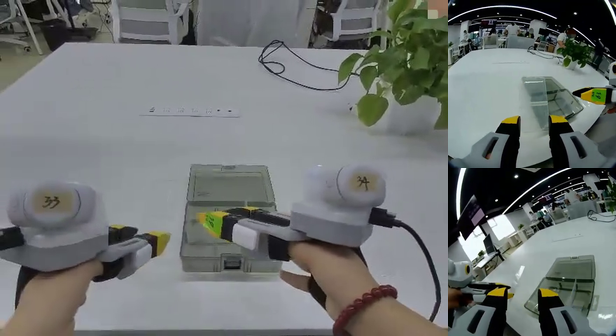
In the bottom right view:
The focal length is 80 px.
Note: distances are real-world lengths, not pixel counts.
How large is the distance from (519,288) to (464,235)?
1078 mm

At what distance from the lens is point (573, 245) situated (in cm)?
39.0

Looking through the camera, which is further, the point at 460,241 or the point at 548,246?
the point at 460,241

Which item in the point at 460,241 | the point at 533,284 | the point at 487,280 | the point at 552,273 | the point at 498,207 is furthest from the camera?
the point at 498,207

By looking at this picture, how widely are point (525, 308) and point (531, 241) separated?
0.777 meters

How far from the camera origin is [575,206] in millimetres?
808

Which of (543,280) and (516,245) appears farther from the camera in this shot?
(516,245)

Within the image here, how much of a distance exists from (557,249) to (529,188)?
181.95 inches

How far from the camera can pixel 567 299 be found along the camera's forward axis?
6.68 inches

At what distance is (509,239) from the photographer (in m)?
4.643

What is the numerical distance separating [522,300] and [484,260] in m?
0.825

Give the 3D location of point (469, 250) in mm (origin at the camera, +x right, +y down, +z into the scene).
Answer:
(-3624, -142, 3439)

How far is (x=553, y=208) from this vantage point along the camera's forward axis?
1.834 metres

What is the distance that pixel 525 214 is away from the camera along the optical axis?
612.5cm

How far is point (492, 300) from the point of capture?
6.4 centimetres

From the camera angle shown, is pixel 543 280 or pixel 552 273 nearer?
pixel 543 280

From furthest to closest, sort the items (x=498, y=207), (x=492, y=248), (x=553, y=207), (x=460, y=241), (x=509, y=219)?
(x=509, y=219), (x=498, y=207), (x=460, y=241), (x=553, y=207), (x=492, y=248)

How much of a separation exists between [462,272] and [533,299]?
0.664 feet

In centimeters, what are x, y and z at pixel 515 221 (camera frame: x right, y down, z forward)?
(-119.6, -242.1, 556.2)

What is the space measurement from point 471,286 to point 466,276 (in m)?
0.038

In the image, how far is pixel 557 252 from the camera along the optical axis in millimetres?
417

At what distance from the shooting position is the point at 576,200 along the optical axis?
149.0cm

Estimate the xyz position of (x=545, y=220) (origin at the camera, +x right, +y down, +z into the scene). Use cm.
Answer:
(71.3, -163.1, 376.6)
